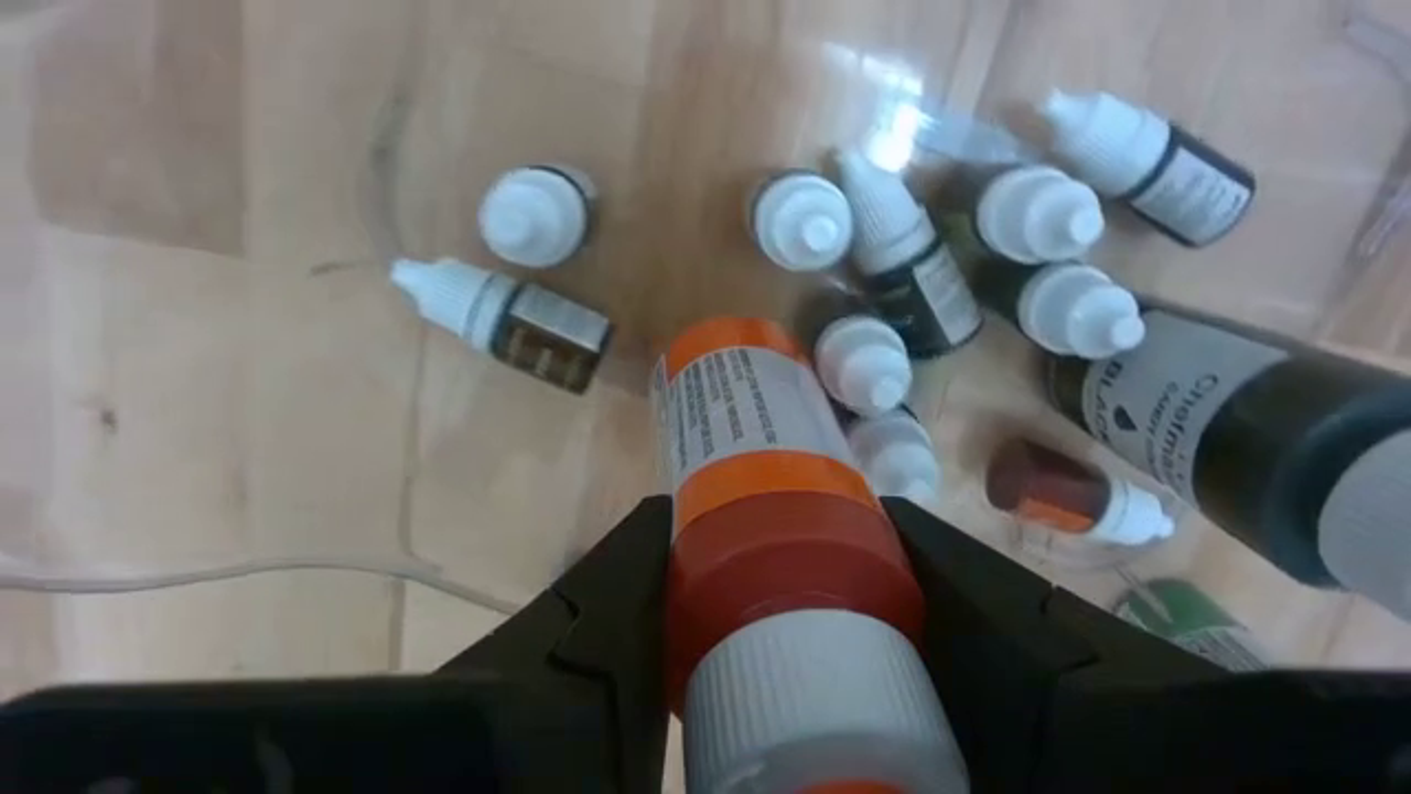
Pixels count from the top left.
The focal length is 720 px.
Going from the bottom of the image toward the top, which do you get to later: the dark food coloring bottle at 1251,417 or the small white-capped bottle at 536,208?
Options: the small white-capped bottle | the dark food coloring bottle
the small white-capped bottle
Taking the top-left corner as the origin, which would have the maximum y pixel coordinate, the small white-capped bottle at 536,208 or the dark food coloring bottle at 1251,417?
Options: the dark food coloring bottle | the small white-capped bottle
the dark food coloring bottle
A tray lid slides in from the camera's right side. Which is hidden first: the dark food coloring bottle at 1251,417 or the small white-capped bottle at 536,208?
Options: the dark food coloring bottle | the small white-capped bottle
the dark food coloring bottle
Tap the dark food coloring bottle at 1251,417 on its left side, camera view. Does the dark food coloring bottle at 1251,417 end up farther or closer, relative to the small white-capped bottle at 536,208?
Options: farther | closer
farther
